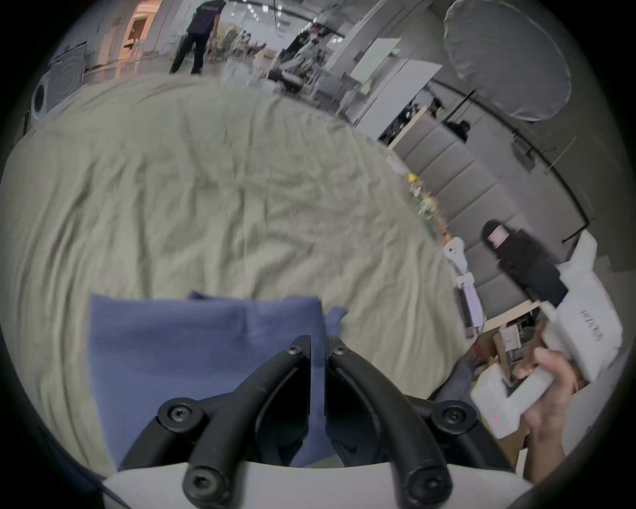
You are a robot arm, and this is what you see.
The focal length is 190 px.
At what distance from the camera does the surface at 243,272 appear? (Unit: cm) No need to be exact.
20 centimetres
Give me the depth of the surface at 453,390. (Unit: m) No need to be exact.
0.26 metres
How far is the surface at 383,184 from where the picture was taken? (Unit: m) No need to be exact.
0.57 metres
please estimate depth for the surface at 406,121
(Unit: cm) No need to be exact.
278 centimetres
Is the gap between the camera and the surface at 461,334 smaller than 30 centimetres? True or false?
false
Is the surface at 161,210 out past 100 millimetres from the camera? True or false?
true
